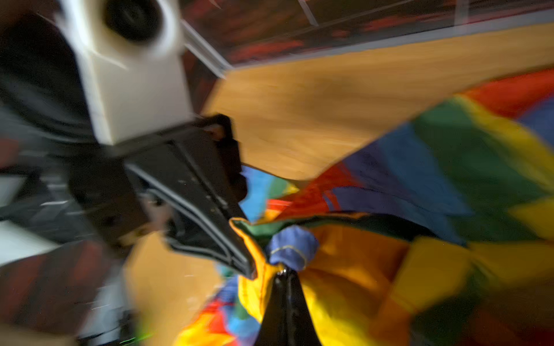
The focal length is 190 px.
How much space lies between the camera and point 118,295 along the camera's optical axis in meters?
0.573

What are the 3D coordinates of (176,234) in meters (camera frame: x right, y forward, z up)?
(-0.067, 0.127, -0.038)

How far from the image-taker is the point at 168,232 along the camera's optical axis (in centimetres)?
12.9

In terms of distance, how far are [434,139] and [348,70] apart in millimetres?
190

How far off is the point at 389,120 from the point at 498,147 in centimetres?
11.1

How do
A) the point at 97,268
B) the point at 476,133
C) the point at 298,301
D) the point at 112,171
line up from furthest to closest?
the point at 97,268
the point at 476,133
the point at 112,171
the point at 298,301

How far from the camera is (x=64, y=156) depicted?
103mm

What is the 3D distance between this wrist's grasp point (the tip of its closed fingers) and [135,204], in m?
0.096

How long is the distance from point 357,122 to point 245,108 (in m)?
0.305

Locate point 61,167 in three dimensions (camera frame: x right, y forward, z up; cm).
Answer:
(-10.7, 9.6, 0.2)

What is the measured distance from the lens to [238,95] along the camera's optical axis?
1.818ft

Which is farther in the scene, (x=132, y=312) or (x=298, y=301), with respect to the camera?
(x=132, y=312)

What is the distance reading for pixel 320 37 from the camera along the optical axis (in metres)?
0.398

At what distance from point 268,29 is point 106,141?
17.67 inches

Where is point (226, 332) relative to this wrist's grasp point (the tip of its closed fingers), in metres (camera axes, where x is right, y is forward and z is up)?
(-0.082, 0.208, -0.184)

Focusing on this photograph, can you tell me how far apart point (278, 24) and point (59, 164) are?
44.7 centimetres

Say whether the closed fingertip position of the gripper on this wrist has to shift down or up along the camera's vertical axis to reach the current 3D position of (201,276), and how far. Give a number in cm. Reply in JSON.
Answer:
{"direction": "down", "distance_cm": 14.7}

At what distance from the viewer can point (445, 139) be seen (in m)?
0.214

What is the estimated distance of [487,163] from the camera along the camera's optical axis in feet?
0.612

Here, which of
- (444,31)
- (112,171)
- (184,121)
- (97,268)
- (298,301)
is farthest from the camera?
(97,268)

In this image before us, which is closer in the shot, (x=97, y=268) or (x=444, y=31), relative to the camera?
(x=444, y=31)

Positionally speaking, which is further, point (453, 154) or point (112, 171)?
point (453, 154)

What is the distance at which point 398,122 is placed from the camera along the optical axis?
0.262 m

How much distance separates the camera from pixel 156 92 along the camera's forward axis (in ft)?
0.359

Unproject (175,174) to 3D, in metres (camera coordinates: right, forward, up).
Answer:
(-0.054, 0.101, -0.001)

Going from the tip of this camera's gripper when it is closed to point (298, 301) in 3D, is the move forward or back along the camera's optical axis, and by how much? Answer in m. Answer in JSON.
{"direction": "back", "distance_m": 0.023}
